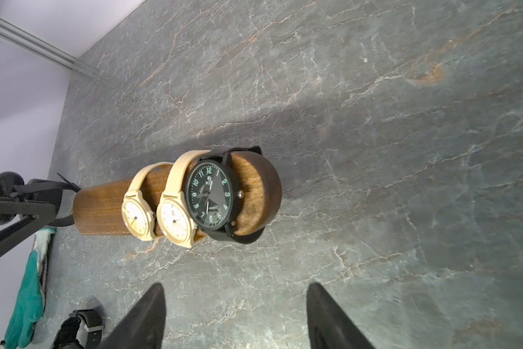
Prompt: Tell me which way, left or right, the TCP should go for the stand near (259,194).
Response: right

